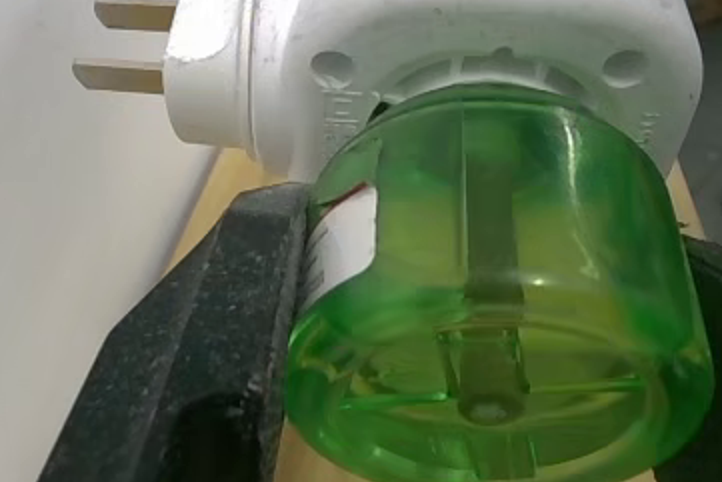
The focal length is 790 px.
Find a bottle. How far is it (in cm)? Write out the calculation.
Pixel: (499, 337)
Endpoints: (303, 292), (693, 292)
Apparent size = 693 − 303 = 390 px
Actual size ≈ 3.6 cm
Depth = focal length × actual size ÷ apparent size = 790 × 3.6 ÷ 390 = 7.3 cm
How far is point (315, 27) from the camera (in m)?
0.092
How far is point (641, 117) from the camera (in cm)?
10.1
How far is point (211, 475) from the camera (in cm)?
6.3
